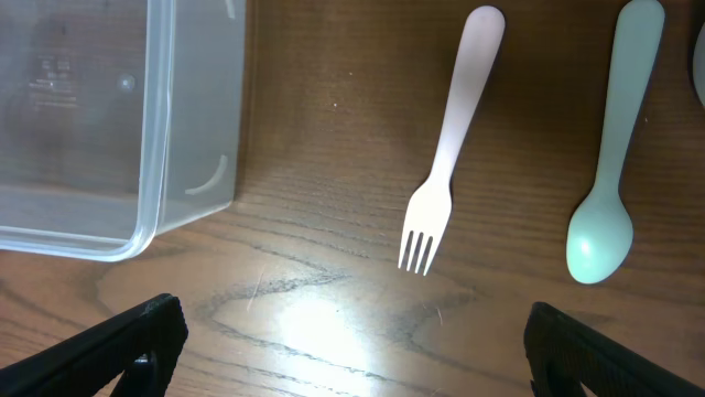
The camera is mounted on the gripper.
Is the container near 121,67 to the left or right of the pale green spoon near 600,231 in the image?

left

Does the pale pink plastic fork near 430,207 have to be shifted right or left in the frame to come in line with the gripper?

left

In image coordinates, must the pale green spoon near 600,231 move up or down to reach the container near 121,67?

up

If the robot picked up the pale pink plastic fork near 430,207 and carried it over to the container near 121,67, would it move up or down in the image?

up

